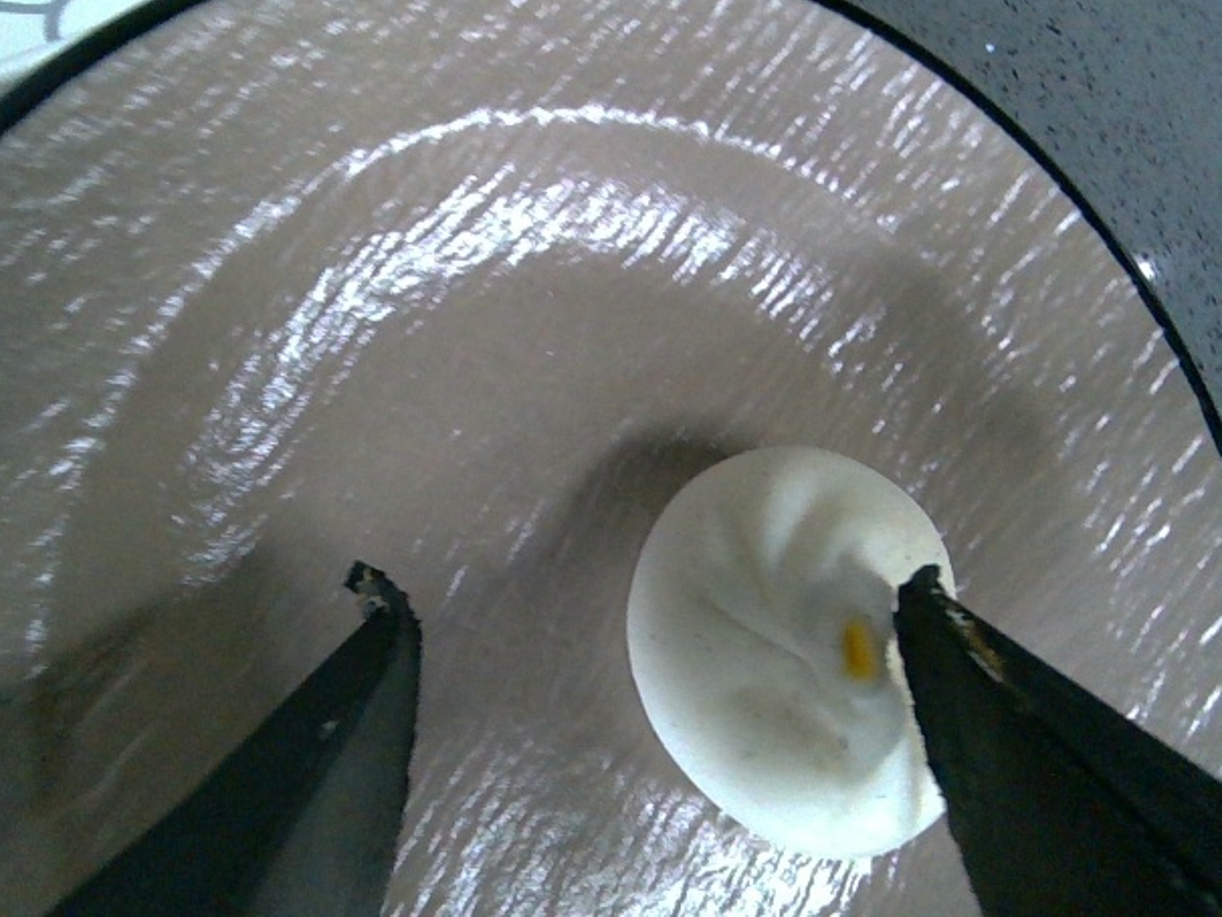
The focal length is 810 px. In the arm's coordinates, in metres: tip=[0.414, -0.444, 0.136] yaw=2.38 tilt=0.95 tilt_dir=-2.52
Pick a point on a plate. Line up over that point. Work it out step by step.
Plate: at (406, 259)
Where the gripper would land: (624, 624)
Offset right in the picture ≈ -0.034 m
Offset up in the picture ≈ 0.052 m
Picture right, in the arm's axes = (cos(yaw), sin(yaw)) = (cos(2.38), sin(2.38)) = (-0.724, 0.690)
Picture up, in the arm's axes = (-sin(yaw), cos(yaw)) = (-0.690, -0.724)
Move = offset right × picture right + offset up × picture up = -0.034 × (-0.724, 0.690) + 0.052 × (-0.690, -0.724) = (-0.011, -0.061) m
New position = tip + move = (0.414, -0.444) + (-0.011, -0.061) = (0.403, -0.505) m
Length of the move = √((-0.011)² + (-0.061)²) = 0.062 m
Already lined up (within 0.02 m)? 0.062 ≥ 0.02, so no
